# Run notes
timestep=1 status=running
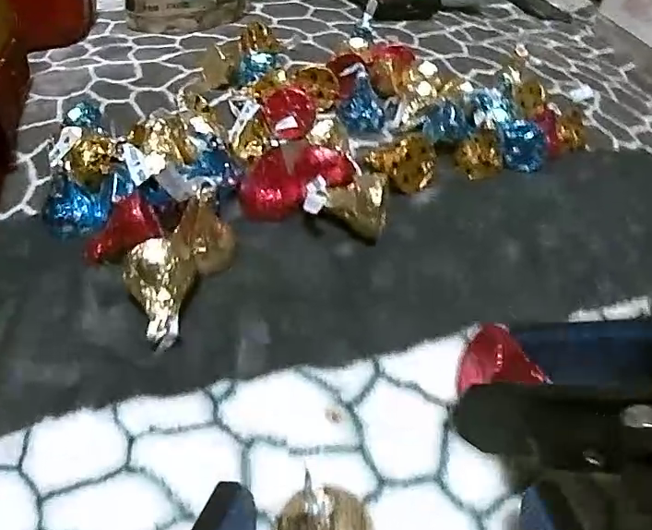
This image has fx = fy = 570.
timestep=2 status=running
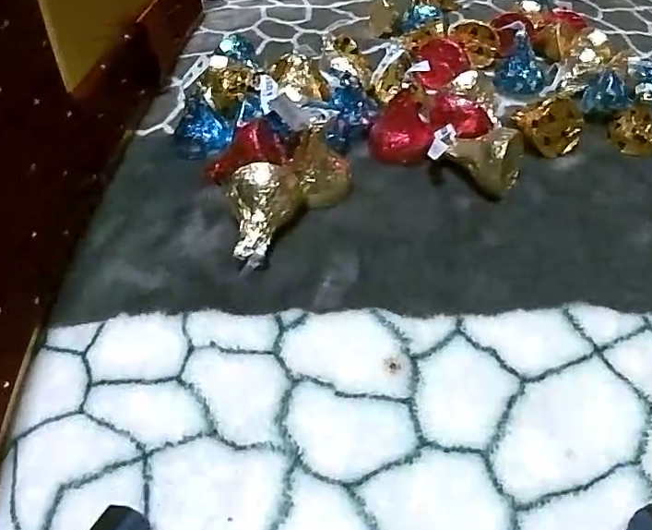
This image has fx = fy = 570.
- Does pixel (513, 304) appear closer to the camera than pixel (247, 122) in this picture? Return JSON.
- {"value": true}
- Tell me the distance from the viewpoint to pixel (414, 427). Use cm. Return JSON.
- {"value_cm": 11.7}
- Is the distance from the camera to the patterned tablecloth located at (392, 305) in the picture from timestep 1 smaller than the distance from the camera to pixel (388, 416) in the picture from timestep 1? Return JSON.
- {"value": false}
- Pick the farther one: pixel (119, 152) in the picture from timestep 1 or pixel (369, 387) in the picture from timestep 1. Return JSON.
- {"value": "pixel (119, 152) in the picture from timestep 1"}
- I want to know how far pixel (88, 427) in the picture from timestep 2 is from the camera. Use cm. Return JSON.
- {"value_cm": 12.4}
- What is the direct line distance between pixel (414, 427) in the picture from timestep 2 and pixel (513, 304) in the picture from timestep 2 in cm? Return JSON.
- {"value_cm": 4.3}
